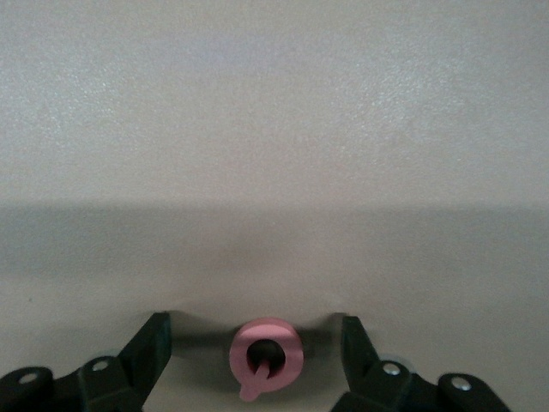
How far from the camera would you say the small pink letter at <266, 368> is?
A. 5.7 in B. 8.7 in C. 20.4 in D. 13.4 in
A
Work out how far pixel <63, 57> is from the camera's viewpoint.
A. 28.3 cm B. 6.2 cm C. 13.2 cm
C
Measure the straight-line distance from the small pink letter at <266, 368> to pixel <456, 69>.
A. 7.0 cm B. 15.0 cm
B
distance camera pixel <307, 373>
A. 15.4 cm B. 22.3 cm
A
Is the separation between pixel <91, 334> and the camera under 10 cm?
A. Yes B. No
B
